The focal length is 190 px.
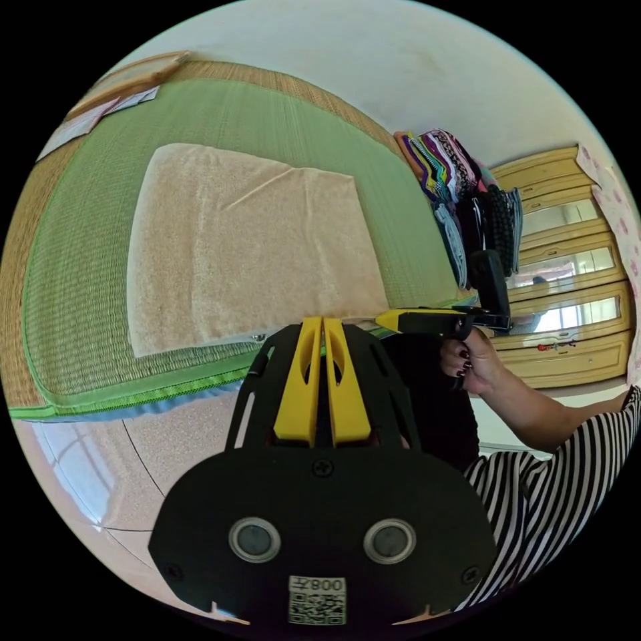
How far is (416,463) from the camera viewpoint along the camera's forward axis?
4.6 cm

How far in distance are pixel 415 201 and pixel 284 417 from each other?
0.891 meters

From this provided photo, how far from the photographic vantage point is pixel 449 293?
64.1 cm

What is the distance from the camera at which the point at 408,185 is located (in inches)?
24.89

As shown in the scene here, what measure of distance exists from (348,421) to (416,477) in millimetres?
32

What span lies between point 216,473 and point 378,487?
0.162ft

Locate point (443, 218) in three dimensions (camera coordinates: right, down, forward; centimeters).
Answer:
(59.6, -54.5, 74.0)

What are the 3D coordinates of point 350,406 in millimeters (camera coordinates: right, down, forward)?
(10, 31, 72)

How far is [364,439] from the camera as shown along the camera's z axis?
0.203 feet

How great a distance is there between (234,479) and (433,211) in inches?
45.04

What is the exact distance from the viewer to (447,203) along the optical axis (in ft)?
2.378

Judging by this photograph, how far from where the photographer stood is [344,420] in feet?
0.219

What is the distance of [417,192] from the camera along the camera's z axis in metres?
0.694

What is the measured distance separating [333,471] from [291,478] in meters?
0.013

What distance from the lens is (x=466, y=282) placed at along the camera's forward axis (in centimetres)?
76.3

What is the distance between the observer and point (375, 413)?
69 mm

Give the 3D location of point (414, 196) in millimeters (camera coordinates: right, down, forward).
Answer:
(393, -569, 649)
